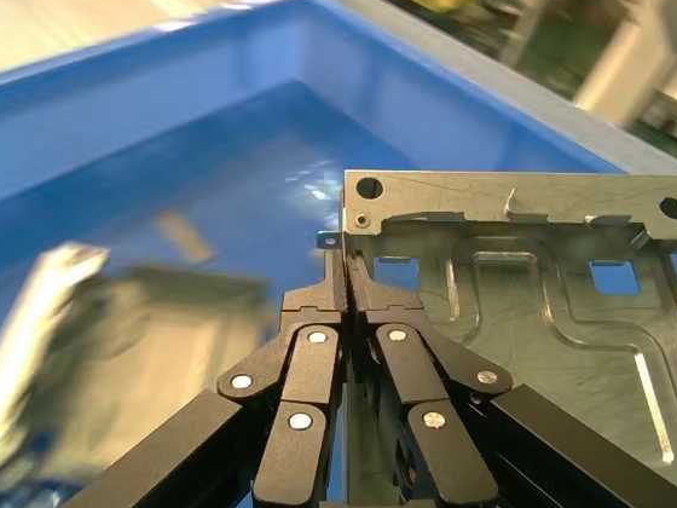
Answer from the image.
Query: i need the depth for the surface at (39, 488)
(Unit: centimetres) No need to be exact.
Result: The camera is 20 centimetres from the surface at (39, 488).
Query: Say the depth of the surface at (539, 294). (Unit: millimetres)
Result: Somewhere near 174 millimetres.
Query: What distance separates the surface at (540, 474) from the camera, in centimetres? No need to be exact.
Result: Maybe 9 centimetres.
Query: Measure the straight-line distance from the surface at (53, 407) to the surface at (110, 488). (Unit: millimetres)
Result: Straight line: 178 millimetres.
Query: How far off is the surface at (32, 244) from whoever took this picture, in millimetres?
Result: 287 millimetres.
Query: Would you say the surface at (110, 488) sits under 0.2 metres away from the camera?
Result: yes
